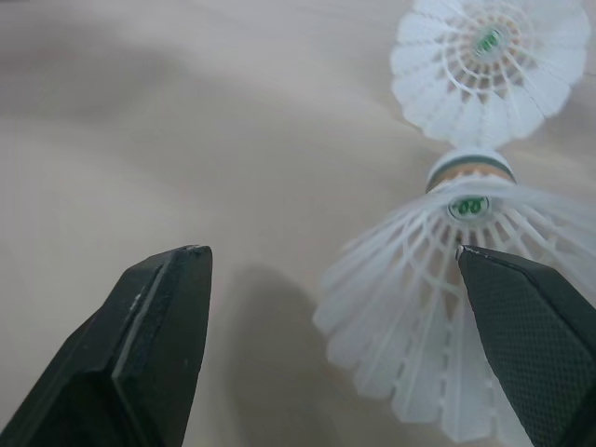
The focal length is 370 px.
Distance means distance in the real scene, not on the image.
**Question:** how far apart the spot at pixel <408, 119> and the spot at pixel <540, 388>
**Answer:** 118 millimetres.

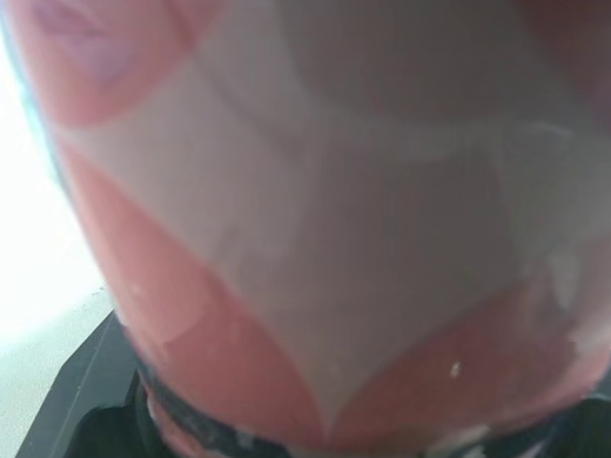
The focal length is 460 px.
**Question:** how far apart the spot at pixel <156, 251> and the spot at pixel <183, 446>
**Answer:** 27 millimetres.

